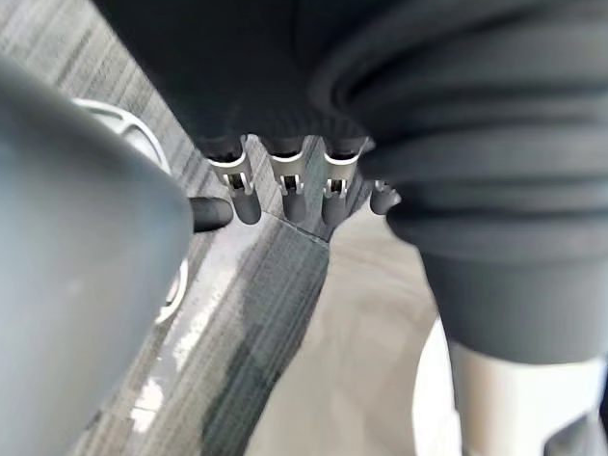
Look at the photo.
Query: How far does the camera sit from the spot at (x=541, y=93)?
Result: 4.4 cm.
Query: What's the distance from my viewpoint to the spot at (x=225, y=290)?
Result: 53.0 cm.
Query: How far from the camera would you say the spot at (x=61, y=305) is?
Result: 9.8 cm.
